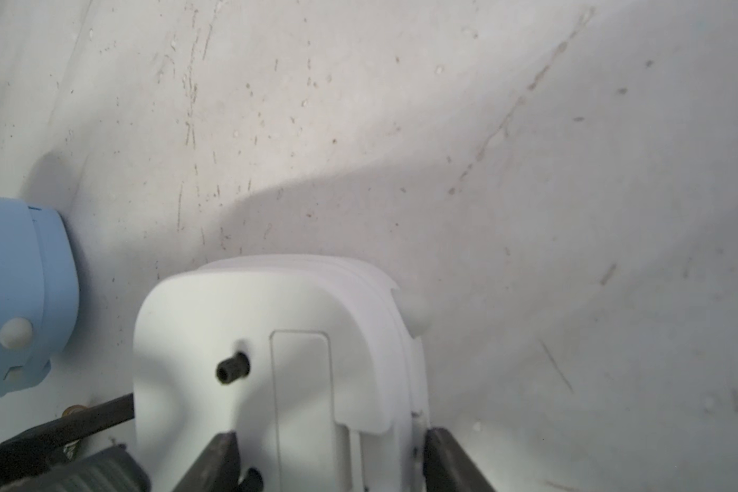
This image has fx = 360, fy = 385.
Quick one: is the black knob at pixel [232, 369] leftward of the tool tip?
Yes.
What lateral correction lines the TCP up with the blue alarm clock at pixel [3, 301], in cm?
Probably 15.4 centimetres left.
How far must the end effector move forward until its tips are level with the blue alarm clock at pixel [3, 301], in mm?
Around 75 millimetres forward.
